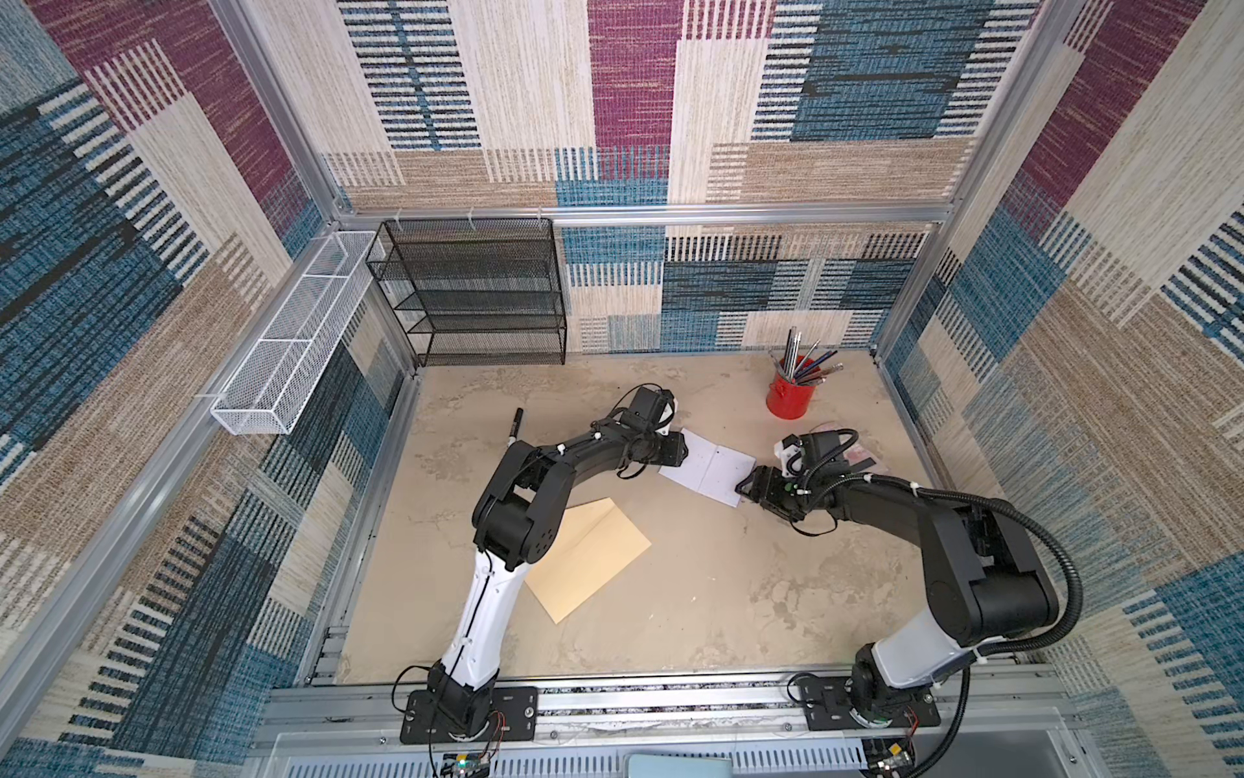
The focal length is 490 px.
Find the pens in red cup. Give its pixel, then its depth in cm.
(802, 367), 106.9 cm
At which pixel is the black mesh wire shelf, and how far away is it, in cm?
(460, 286), 110.9 cm
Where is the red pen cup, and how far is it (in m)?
(787, 398), 1.066 m
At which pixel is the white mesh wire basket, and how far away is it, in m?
(270, 389), 0.716 m
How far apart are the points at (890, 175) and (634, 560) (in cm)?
86.1
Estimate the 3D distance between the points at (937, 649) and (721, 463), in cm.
53.0
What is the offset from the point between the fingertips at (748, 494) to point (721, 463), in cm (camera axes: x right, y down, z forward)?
-3.8, -5.0, 7.3
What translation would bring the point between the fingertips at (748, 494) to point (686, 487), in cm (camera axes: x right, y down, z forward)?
-11.6, -0.8, 3.7
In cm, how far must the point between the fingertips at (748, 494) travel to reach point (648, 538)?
21.4
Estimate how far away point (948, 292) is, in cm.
100.5
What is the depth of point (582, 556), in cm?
91.4
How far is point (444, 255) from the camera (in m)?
1.043
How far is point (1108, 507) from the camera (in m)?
0.678
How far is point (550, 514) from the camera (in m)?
0.581
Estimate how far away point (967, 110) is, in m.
0.836
